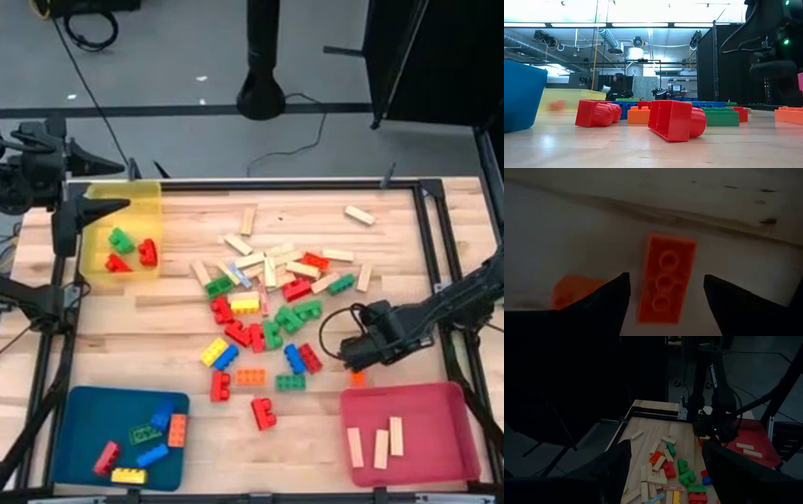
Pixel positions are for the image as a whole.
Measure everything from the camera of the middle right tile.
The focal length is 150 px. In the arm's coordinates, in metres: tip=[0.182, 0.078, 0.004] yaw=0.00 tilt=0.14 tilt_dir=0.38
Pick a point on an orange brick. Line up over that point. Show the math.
Orange brick: at (666, 278)
Spot straight below the gripper: (669, 278)
Offset right in the image ≈ -0.003 m
Offset up in the image ≈ 0.003 m
Image right, in the arm's axes = (cos(yaw), sin(yaw)) = (cos(0.00), sin(0.00)) = (1.000, 0.000)
Image up, in the arm's axes = (-sin(yaw), cos(yaw)) = (0.000, 1.000)
Move = offset right × image right + offset up × image up = -0.003 × (1.000, 0.000) + 0.003 × (0.000, 1.000) = (-0.003, 0.003) m
Goal = tip + move = (0.182, 0.078) + (-0.003, 0.003) = (0.179, 0.081) m
Length of the move = √((-0.003)² + 0.003²) = 0.004 m
Lined up before moving (within 0.02 m)? 0.004 < 0.02, so yes
